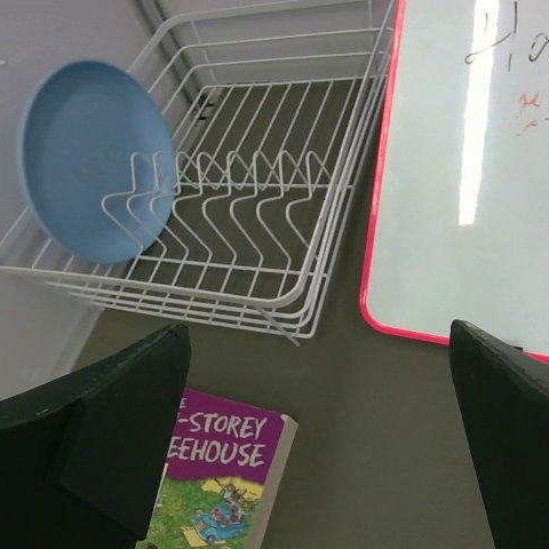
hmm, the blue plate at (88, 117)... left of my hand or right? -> left
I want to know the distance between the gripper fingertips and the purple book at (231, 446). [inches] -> 9.4 inches
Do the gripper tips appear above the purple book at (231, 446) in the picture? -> yes
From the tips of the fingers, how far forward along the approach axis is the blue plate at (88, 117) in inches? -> 12.7 inches
